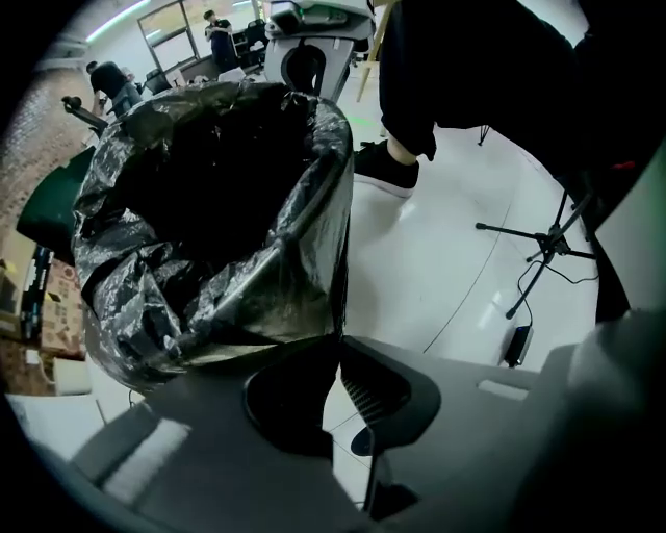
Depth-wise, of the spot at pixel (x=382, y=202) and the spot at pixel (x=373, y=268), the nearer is the spot at pixel (x=373, y=268).
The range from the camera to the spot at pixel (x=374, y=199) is 45 cm.
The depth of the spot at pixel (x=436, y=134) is 68 cm.
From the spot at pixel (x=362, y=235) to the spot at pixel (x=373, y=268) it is 9 cm.
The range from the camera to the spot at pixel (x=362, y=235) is 40 cm.
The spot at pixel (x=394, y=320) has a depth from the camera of 32 cm.
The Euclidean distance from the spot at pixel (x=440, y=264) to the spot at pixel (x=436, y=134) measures 88 cm.
